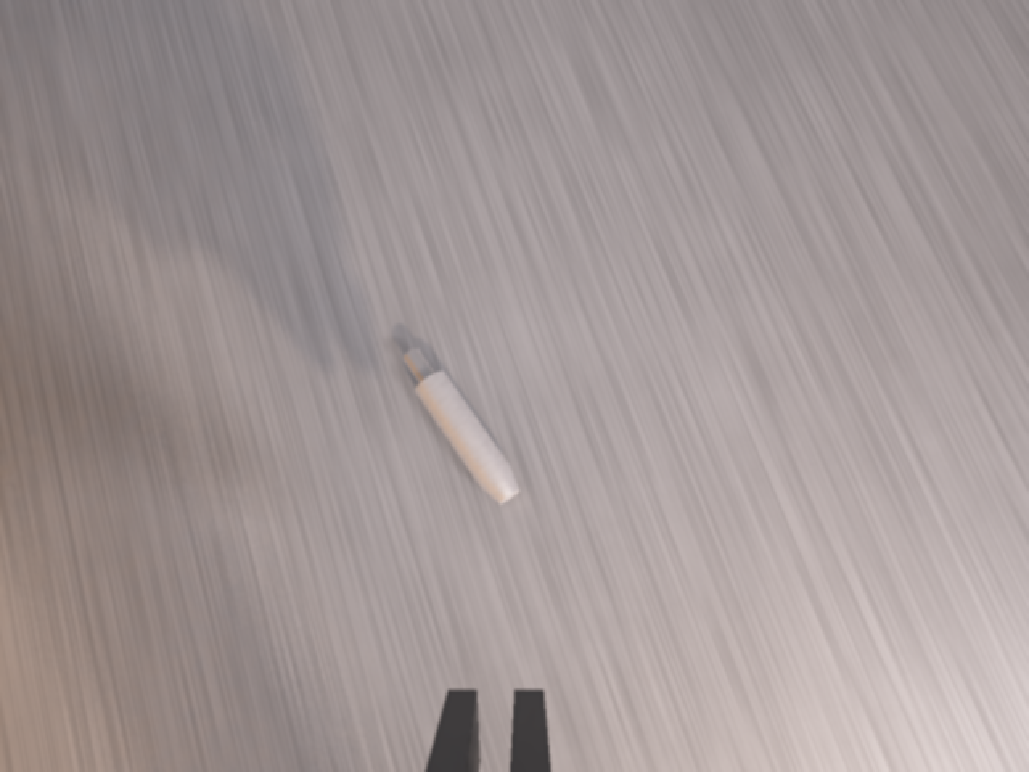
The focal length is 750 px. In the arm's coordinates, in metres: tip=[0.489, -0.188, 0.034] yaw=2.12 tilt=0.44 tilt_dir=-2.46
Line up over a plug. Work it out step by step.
Plug: at (462, 430)
Going straight down, the gripper lands at: (528, 667)
Gap right in the image: about -0.018 m
Gap up in the image: about 0.065 m
Image right, in the arm's axes = (cos(yaw), sin(yaw)) = (cos(2.12), sin(2.12)) = (-0.522, 0.853)
Image up, in the arm's axes = (-sin(yaw), cos(yaw)) = (-0.853, -0.522)
Move = gap right * image right + gap up * image up = -0.018 * (-0.522, 0.853) + 0.065 * (-0.853, -0.522) = (-0.046, -0.049) m
Goal = tip + move = (0.489, -0.188) + (-0.046, -0.049) = (0.443, -0.237) m
Length of the move = sqrt((-0.046)^2 + (-0.049)^2) = 0.067 m
Lined up before moving (within 0.02 m)? 0.067 >= 0.02, so no
